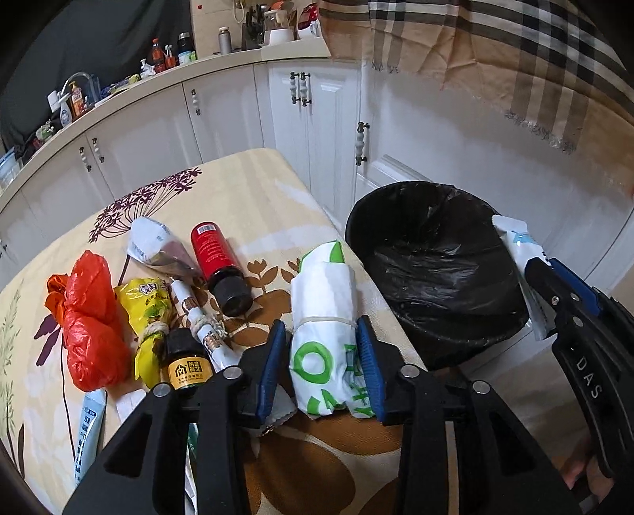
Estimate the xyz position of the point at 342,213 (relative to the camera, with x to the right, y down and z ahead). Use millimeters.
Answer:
(76, -179, 813)

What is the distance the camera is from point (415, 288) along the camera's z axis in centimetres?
35.0

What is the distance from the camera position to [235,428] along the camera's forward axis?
0.172 ft

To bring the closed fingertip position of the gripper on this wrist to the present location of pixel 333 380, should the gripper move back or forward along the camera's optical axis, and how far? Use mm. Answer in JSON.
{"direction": "back", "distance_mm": 40}

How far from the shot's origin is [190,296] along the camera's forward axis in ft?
0.408

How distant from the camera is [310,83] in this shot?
59.3 cm

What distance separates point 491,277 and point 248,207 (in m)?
0.342

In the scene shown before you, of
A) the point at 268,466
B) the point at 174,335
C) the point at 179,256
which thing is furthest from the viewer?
the point at 179,256

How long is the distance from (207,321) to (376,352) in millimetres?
83

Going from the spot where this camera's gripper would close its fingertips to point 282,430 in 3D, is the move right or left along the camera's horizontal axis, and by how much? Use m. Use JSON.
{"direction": "left", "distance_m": 0.018}

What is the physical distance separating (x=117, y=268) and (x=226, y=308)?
14.1 centimetres

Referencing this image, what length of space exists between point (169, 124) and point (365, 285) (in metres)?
1.012

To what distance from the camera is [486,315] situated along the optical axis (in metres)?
0.280

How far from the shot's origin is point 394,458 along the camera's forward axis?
0.083m

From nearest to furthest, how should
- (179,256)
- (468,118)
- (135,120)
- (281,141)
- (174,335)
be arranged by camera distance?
(174,335), (179,256), (468,118), (135,120), (281,141)

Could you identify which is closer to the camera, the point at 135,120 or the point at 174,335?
the point at 174,335

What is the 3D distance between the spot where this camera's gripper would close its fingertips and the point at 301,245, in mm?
62

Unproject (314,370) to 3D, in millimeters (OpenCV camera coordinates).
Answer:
(-2, 43, 93)

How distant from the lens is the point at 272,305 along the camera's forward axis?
138 mm

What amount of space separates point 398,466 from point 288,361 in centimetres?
7.6

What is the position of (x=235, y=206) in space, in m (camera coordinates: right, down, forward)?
(-0.075, -0.053, 0.202)

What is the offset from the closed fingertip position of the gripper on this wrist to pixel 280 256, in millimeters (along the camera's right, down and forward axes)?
(-27, -41, 31)

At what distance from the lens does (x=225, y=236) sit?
0.178m

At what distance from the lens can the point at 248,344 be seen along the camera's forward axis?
4.87 inches

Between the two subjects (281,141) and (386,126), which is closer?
(386,126)

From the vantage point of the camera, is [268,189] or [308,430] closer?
[308,430]

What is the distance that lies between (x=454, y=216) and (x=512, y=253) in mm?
257
